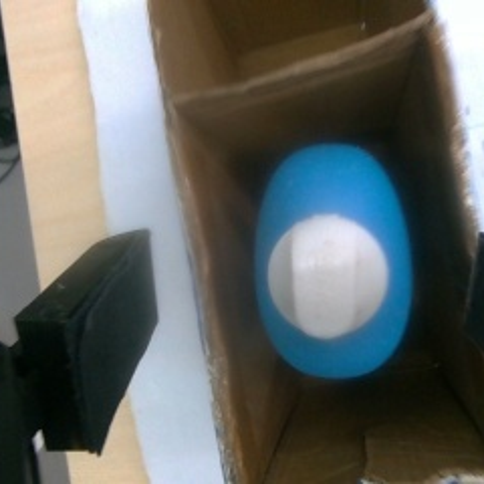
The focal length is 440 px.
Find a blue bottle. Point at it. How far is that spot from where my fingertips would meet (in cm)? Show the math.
Where the fingertips would meet: at (305, 271), depth ~ 11.4 cm
Blue bottle: at (333, 261), depth ~ 11.2 cm
Forward = object depth - fingertip depth = 11.2 - 11.4 = -0.2 cm
Right of the fingertips ~ 0.7 cm
Down from the fingertips ~ -0.3 cm
Total distance = sqrt(forward**2 + right**2 + down**2) = sqrt((-0.2)**2 + 0.7**2 + (-0.3)**2) = 0.8 cm
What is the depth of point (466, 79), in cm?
29.8
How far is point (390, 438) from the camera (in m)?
0.182
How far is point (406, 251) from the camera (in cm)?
14.8
